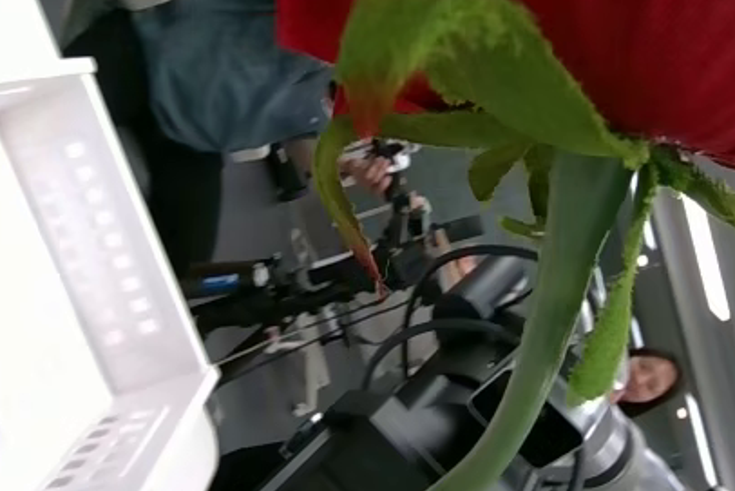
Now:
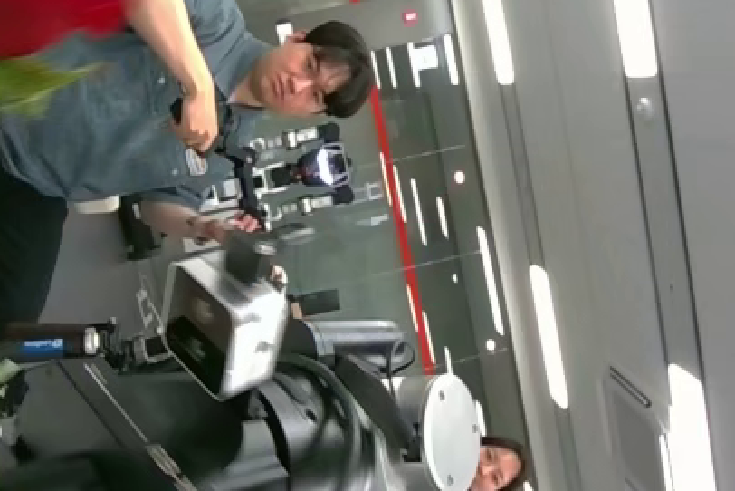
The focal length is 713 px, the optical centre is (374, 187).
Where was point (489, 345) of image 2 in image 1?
[640, 261]
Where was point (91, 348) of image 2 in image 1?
[260, 281]
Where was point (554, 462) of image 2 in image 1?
[718, 376]
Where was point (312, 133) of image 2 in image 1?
hidden
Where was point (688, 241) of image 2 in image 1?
out of view
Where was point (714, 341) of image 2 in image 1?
out of view
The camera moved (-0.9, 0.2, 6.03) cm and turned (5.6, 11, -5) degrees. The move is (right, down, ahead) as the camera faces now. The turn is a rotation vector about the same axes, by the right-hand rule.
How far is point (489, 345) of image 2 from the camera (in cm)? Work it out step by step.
In image 1: (640, 261)
Lens distortion: small
With the camera's turn undone = (640, 261) rotated by (-5.6, -11, 5) degrees = (486, 343)
Shift in x = 486 - 489 = -3 px, too small to triangulate
Estimated depth ~ 530.3 cm
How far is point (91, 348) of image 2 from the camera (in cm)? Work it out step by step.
In image 1: (260, 281)
Lens distortion: small
With the camera's turn undone = (260, 281) rotated by (-5.6, -11, 5) degrees = (98, 343)
Shift in x = 98 - 91 = 7 px, too small to triangulate
Estimated depth ~ 113.8 cm
